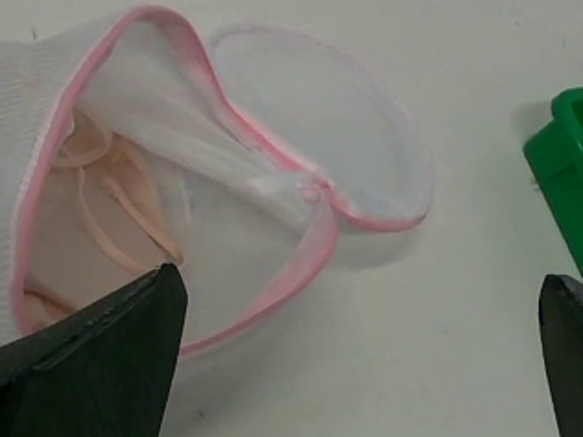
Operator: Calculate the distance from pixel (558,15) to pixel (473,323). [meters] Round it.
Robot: 0.33 meters
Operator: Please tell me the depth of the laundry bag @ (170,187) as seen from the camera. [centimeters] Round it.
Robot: 38 centimeters
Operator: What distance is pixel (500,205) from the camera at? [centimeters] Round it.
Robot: 51 centimeters
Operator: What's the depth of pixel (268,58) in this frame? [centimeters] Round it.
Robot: 47 centimeters
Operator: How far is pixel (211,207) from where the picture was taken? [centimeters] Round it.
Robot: 38 centimeters
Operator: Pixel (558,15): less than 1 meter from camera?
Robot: yes
